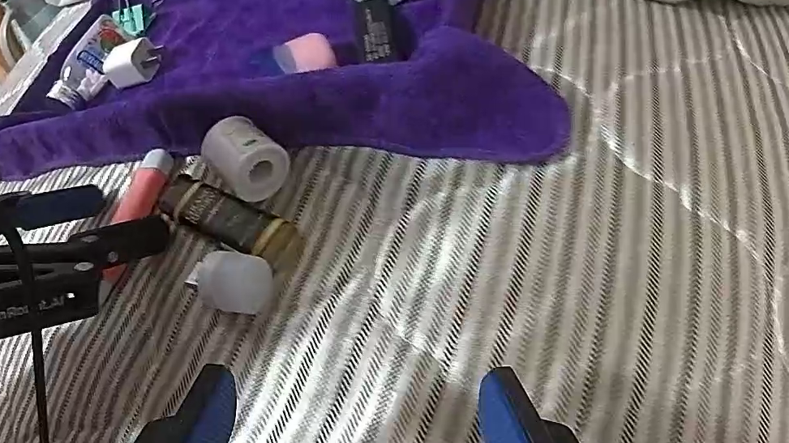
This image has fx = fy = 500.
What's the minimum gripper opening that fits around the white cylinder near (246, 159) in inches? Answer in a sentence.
Edge to edge, the white cylinder near (246, 159) spans 1.0 inches.
